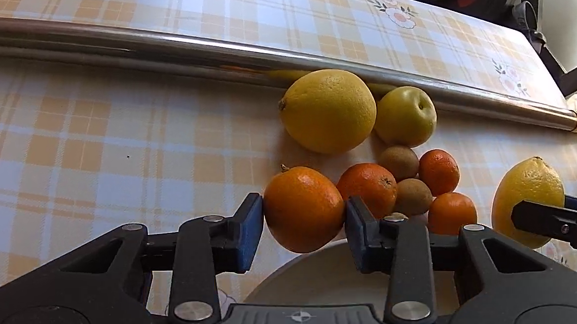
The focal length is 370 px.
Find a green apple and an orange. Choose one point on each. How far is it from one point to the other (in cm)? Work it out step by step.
Green apple: pixel (406, 121), depth ≈ 25.6 cm
Orange: pixel (302, 203), depth ≈ 13.7 cm
Difference across the image ≈ 8.0 cm
Depth difference = 25.6 - 13.7 = 11.9 cm
Straight-line distance = √(difference across the image² + depth difference²) = √(8.0² + 11.9²) = 14.3 cm
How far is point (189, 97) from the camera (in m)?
0.24
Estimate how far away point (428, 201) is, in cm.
24.0
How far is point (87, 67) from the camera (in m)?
0.22
